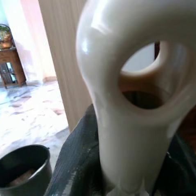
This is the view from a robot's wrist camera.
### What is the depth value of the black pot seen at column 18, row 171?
87.9 centimetres

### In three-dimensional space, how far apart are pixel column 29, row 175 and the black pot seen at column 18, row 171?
5.7 centimetres

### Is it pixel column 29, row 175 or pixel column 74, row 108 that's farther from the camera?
Pixel column 74, row 108

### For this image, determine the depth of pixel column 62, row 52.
102.3 centimetres

